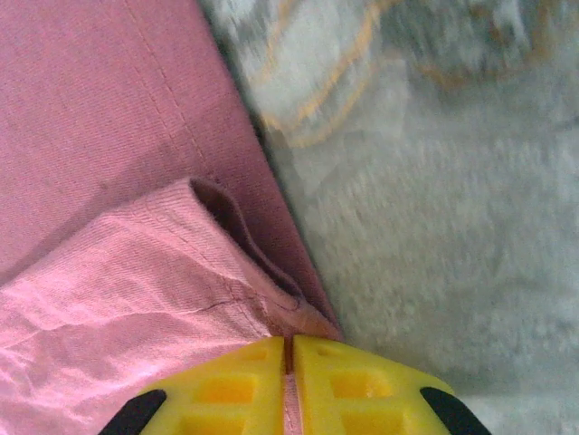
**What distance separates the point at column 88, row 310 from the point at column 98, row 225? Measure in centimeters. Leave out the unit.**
3.8

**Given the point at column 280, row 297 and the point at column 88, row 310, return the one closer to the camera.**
point at column 280, row 297

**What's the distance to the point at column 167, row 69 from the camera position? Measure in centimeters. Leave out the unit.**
7.4

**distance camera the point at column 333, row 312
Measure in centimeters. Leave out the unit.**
8.4

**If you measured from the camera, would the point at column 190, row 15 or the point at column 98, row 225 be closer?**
point at column 190, row 15

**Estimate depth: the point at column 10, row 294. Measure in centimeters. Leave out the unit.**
12.8

